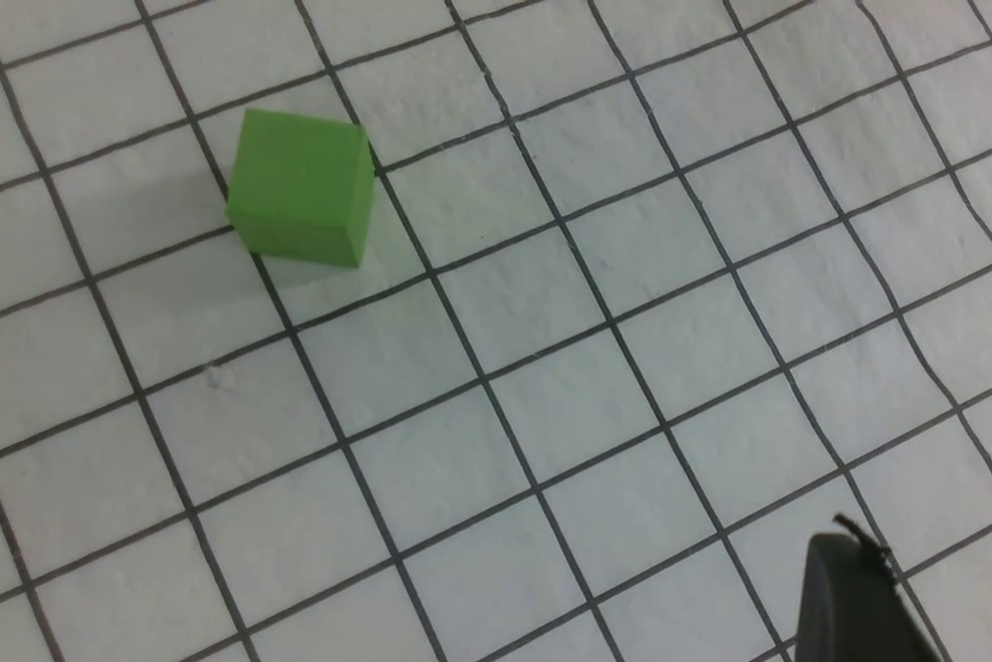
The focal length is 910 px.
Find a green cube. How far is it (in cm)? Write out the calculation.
Position in the image: (302, 185)
Edges: (230, 177), (373, 198)
Apparent size = √((373 − 230)² + (198 − 177)²) = 145 px
Physical size ≈ 4.3 cm
Depth = focal length × physical size / apparent size = 910 × 4.3 / 145 = 27.0 cm
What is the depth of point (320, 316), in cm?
29.5
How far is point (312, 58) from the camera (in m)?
0.314
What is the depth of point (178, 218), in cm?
29.3
